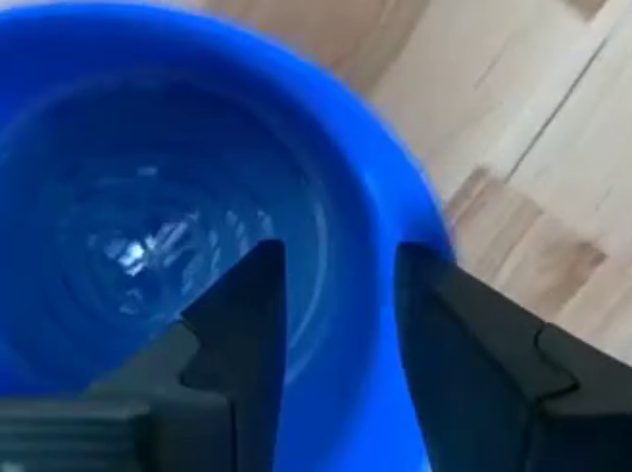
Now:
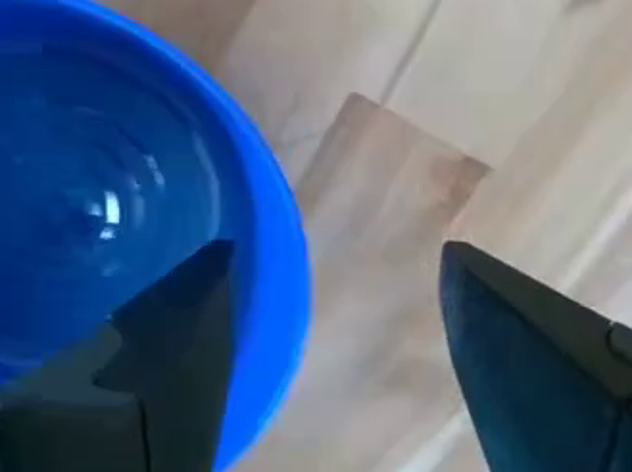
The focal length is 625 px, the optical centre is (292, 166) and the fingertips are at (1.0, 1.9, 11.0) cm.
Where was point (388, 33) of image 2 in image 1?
[524, 109]
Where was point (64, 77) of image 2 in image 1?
[190, 117]
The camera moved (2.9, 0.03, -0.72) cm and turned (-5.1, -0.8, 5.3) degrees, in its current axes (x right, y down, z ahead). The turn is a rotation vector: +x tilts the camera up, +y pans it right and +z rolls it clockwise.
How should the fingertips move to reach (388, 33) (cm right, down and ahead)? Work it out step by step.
Match in image 1: (524, 109)
Lens distortion: small
With the camera's turn undone = (524, 109) rotated by (5.1, 0.8, -5.3) degrees = (528, 30)
Shift in x = 528 - 388 = 140 px
Pixels from centre = 528 - 292 = 236 px
Depth = (focal length * move right - pixels from centre * move ahead) / shift = (625 * 2.9 - 236 * (-0.72)) / 140 = (1812.5 - (-169.92)) / 140 = 1982.42 / 140 = 14.2 cm
Right of the camera = (x - centre x) * depth / focal length = (388 - 292) * 14.2 / 625 = 2.2 cm
Down from the camera = (y - centre y) * depth / focal length = (33 - 166) * 14.2 / 625 = -3.0 cm
From the fingertips = (right, down, depth) - fingertips = (2.2, -3.0, 14.2) - (1.0, 1.9, 11.0) = (1.2, -4.9, 3.2) cm
If I closed now, would that point be between the fingertips? no
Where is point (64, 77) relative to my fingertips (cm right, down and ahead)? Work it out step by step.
Match in image 1: (190, 117)
Lens distortion: small
With the camera's turn undone = (190, 117) rotated by (5.1, 0.8, -5.3) degrees = (191, 70)
Shift in x = 191 - 64 = 127 px
Pixels from centre = 191 - 292 = -101 px
Depth = (focal length * move right - pixels from centre * move ahead) / shift = (625 * 2.9 - (-101) * (-0.72)) / 127 = (1812.5 - 72.72) / 127 = 1739.78 / 127 = 13.7 cm
Right of the camera = (x - centre x) * depth / focal length = (64 - 292) * 13.7 / 625 = -5.0 cm
Down from the camera = (y - centre y) * depth / focal length = (77 - 166) * 13.7 / 625 = -2.0 cm
From the fingertips = (right, down, depth) - fingertips = (-5.0, -2.0, 13.7) - (1.0, 1.9, 11.0) = (-6.0, -3.9, 2.7) cm
If I closed now, would that point be between the fingertips? no
